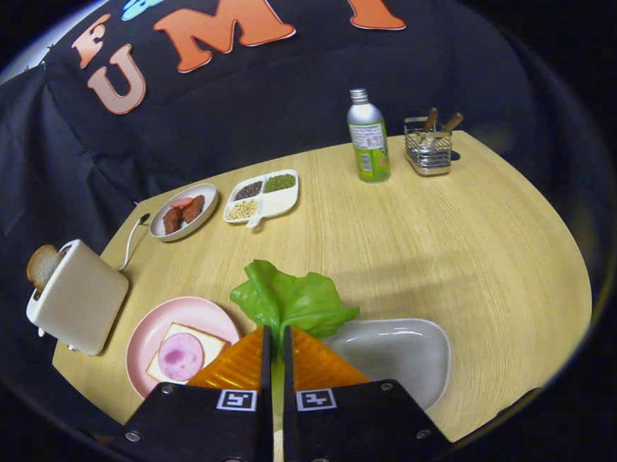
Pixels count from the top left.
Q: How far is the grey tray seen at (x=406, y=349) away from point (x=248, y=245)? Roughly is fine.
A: Just about 30 cm.
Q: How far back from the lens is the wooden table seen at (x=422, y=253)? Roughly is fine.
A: The camera is 29 cm from the wooden table seen at (x=422, y=253).
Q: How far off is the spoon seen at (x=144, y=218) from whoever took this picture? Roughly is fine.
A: Depth: 57 cm.
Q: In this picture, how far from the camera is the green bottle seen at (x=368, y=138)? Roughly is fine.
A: Roughly 36 cm from the viewpoint.
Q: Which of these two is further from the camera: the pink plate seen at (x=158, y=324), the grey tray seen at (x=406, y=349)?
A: My answer is the pink plate.
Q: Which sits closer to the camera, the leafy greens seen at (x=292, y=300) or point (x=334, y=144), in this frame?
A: The leafy greens seen at (x=292, y=300), it seems.
